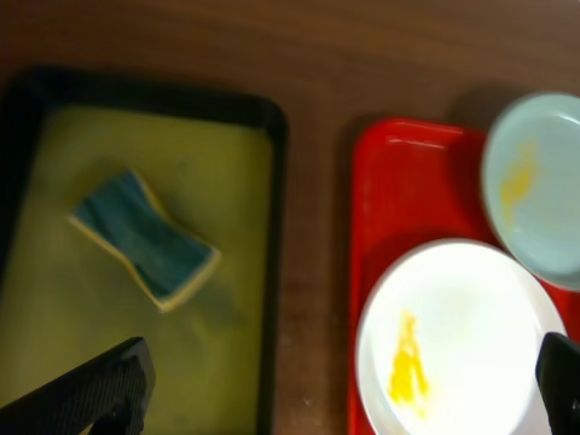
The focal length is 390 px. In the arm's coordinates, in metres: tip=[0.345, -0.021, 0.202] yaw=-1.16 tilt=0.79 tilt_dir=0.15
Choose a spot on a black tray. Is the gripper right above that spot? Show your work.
Black tray: pixel (50, 88)
Going straight down, the gripper lands at: (277, 345)
Gap right in the image ≈ -0.173 m
Gap up in the image ≈ 0.176 m
Image right, in the arm's axes = (cos(yaw), sin(yaw)) = (cos(-1.16), sin(-1.16)) = (0.399, -0.917)
Image up, in the arm's axes = (-sin(yaw), cos(yaw)) = (0.917, 0.399)
Move = gap right × image right + gap up × image up = -0.173 × (0.399, -0.917) + 0.176 × (0.917, 0.399) = (0.092, 0.229) m
New position = tip + move = (0.345, -0.021) + (0.092, 0.229) = (0.437, 0.208) m
Length of the move = √(0.092² + 0.229²) = 0.247 m
Lined up (within 0.02 m)? 0.247 ≥ 0.02, so no
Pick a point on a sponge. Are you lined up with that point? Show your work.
Sponge: pixel (120, 216)
Going straight down, the gripper lands at: (277, 345)
Gap right in the image ≈ -0.110 m
Gap up in the image ≈ 0.082 m
Image right, in the arm's axes = (cos(yaw), sin(yaw)) = (cos(-1.16), sin(-1.16)) = (0.399, -0.917)
Image up, in the arm's axes = (-sin(yaw), cos(yaw)) = (0.917, 0.399)
Move = gap right × image right + gap up × image up = -0.110 × (0.399, -0.917) + 0.082 × (0.917, 0.399) = (0.031, 0.134) m
New position = tip + move = (0.345, -0.021) + (0.031, 0.134) = (0.376, 0.113) m
Length of the move = √(0.031² + 0.134²) = 0.138 m
Lined up (within 0.02 m)? 0.138 ≥ 0.02, so no
